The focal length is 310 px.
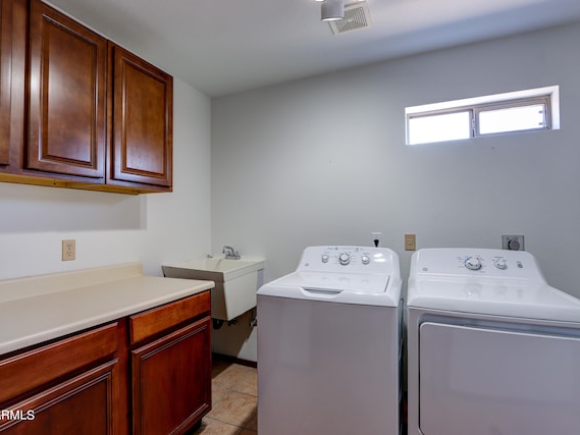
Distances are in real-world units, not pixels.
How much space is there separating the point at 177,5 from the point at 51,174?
3.42 feet

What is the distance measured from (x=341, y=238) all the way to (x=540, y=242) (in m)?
1.18

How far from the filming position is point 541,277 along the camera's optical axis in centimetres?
152

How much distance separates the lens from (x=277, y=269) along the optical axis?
2532 millimetres

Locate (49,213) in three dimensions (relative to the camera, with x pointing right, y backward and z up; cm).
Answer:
(-124, -158, 2)

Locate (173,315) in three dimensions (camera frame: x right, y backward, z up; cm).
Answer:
(-59, -155, -49)

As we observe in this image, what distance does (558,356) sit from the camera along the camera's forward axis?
111 centimetres

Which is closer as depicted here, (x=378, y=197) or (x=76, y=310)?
(x=76, y=310)

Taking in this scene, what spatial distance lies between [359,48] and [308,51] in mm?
331

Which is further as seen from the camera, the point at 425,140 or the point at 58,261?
the point at 425,140

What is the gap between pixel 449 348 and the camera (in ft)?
4.05

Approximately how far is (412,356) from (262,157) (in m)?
1.85

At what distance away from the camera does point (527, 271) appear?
1.55 meters

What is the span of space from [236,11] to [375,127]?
1151mm

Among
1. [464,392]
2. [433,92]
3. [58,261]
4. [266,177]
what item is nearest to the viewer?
[464,392]

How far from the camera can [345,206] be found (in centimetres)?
229

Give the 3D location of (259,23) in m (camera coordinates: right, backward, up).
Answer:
(-0.17, -1.74, 1.10)

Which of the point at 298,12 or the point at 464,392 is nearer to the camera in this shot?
the point at 464,392

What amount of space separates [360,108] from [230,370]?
2313 mm

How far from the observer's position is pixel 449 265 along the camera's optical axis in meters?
1.68

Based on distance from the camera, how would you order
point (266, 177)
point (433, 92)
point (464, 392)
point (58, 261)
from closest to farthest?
point (464, 392), point (58, 261), point (433, 92), point (266, 177)

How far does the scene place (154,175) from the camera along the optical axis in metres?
1.85

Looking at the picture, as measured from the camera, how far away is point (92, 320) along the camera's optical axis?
3.79 ft
